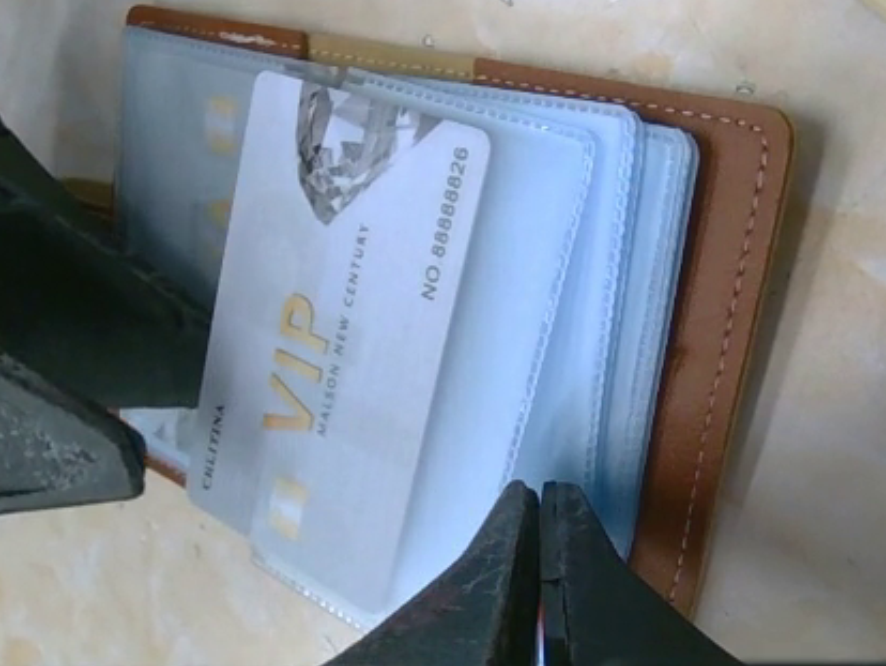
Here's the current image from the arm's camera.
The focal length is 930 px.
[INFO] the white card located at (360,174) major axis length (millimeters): 89
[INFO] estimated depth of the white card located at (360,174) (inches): 6.1
